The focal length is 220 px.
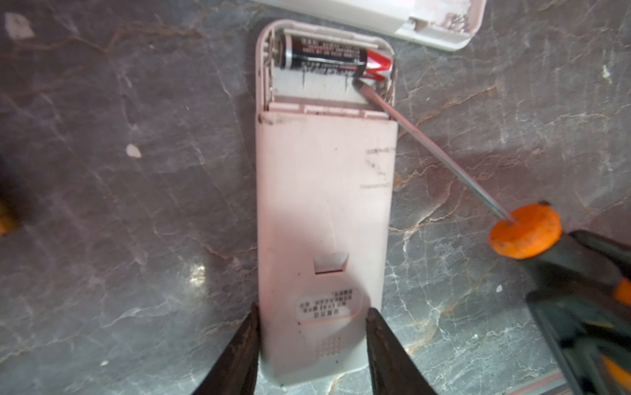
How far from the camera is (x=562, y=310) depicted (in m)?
0.068

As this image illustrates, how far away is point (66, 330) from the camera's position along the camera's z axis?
86mm

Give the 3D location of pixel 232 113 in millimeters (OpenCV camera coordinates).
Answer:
(-31, -30, 85)

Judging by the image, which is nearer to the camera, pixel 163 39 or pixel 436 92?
pixel 163 39

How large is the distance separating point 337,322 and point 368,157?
0.063 m

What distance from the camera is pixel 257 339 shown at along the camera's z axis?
0.086 meters

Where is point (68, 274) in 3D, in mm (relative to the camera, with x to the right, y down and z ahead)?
(-91, 27, 83)

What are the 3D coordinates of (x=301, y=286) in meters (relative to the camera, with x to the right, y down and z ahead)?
(-0.004, 0.032, 0.085)

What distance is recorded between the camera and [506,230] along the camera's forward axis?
0.240 ft

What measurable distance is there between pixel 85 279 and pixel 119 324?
22 millimetres

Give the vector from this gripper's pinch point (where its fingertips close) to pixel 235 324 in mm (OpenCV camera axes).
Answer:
(-34, 3, 6)

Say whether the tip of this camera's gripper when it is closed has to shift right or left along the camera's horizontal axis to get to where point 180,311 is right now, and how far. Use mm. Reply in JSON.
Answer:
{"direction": "left", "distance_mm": 55}

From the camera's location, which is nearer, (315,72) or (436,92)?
(315,72)

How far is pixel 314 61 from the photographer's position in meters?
0.077

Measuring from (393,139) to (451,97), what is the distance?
0.045 meters

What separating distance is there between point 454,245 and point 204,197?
0.415 feet

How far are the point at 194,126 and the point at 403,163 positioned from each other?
9.0 cm

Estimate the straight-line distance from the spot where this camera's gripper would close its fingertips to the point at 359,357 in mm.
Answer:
26

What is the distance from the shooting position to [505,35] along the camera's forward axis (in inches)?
4.11

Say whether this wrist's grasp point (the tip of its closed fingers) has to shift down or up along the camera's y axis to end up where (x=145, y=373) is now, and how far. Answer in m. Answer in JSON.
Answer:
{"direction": "down", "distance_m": 0.021}

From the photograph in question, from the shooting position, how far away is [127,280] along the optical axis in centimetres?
8.7

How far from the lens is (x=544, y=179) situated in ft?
0.413

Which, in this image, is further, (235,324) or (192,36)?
(235,324)

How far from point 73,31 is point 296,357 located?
0.132 m

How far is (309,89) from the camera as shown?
0.270 feet
